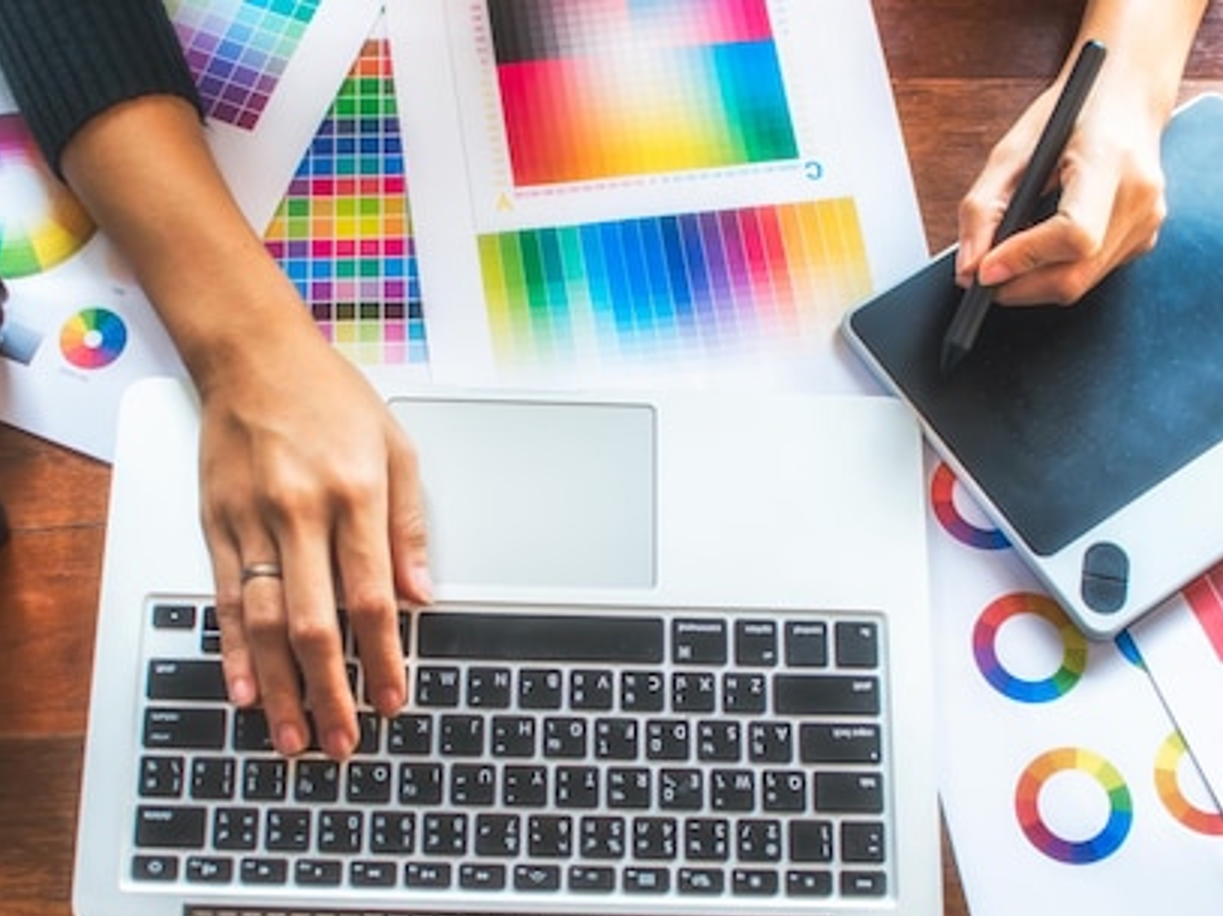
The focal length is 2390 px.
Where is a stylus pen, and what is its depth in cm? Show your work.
Pixel: (1026, 199)
Opposite edges: (945, 373), (1098, 43)
Apparent span = sqrt((1098 - 945)**2 + (373 - 43)**2) = 364 px
Real span ~ 13.1 cm
Distance = focal length * real span / apparent span = 2390 * 13.1 / 364 = 86.0 cm
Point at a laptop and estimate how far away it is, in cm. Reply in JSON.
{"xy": [533, 803], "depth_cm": 81.8}
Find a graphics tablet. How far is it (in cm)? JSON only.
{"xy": [1170, 379], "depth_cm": 87.9}
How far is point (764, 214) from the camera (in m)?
0.912
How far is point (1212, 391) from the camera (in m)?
0.876
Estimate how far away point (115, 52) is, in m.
0.864
